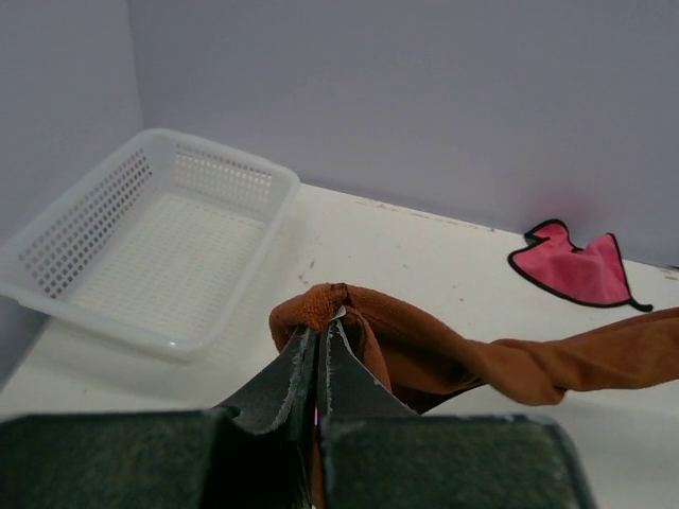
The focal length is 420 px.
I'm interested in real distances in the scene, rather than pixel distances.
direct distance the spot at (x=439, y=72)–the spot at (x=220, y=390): 56 centimeters.
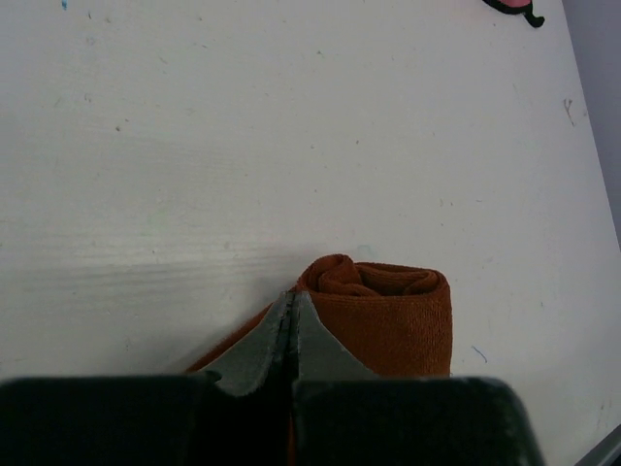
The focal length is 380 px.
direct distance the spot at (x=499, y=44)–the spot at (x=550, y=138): 15 centimeters.
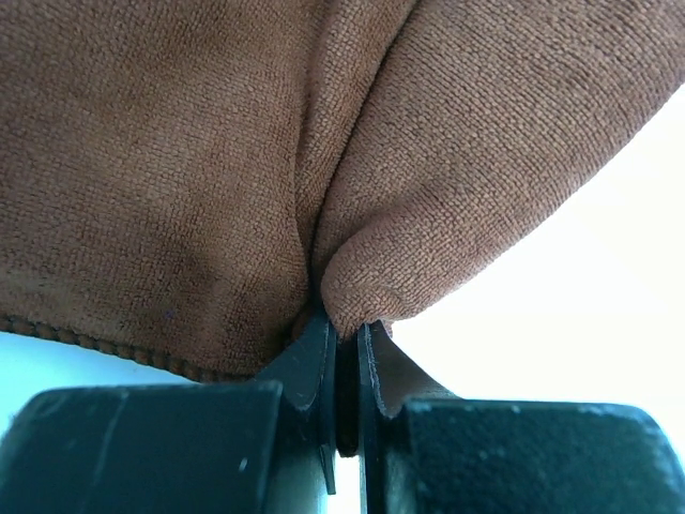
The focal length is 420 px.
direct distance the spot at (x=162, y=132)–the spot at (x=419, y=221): 7 centimeters.
